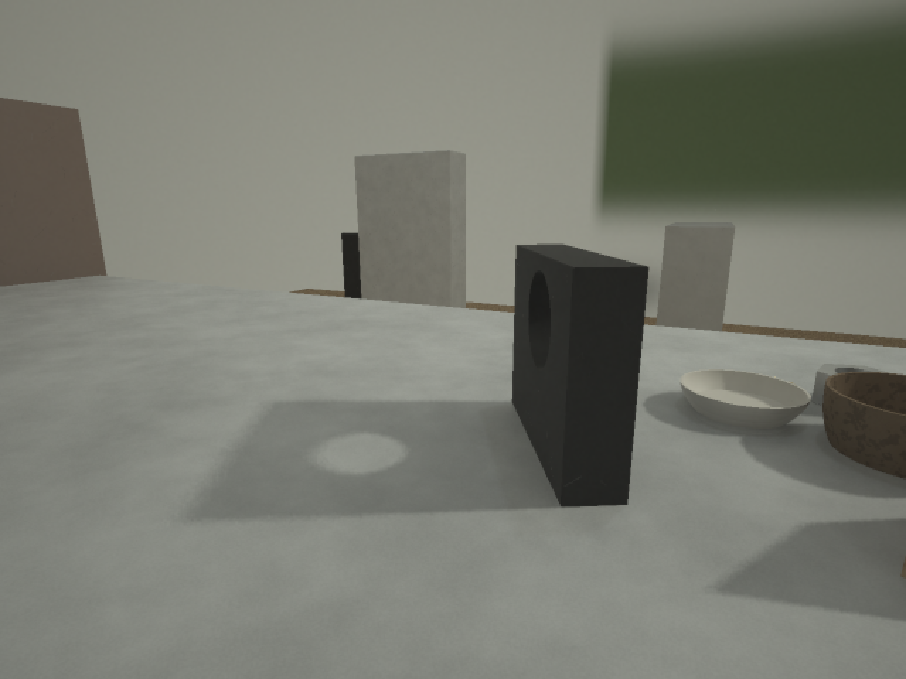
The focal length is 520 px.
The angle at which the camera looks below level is 14 deg.
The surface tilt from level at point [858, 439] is 79 deg.
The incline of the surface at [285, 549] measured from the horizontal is 0 deg.
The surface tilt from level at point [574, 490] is 90 deg.
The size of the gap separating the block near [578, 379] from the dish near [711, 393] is 7 cm.
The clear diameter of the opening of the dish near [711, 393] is 6 cm.
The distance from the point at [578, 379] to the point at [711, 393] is 17 cm.
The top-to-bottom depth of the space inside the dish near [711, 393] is 1 cm.
